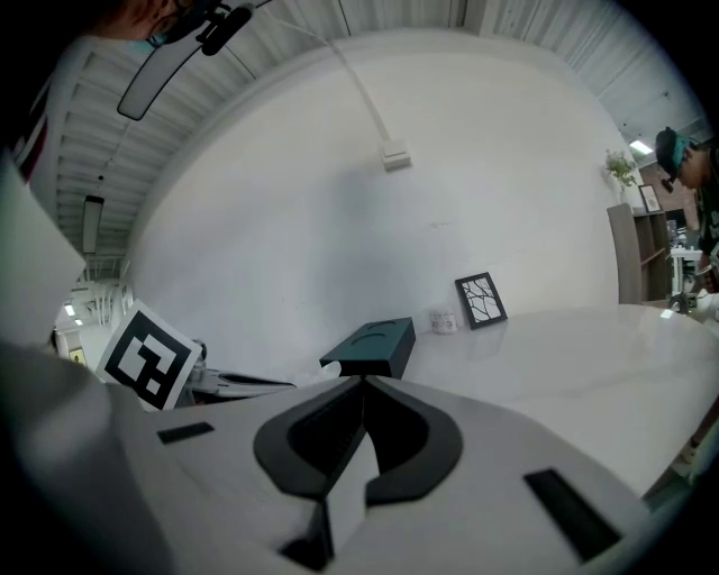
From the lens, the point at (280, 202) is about 22.3 inches away.
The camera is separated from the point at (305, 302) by 22.6 inches.
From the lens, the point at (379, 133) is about 18.8 inches away.
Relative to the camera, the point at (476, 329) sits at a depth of 16.2 inches.
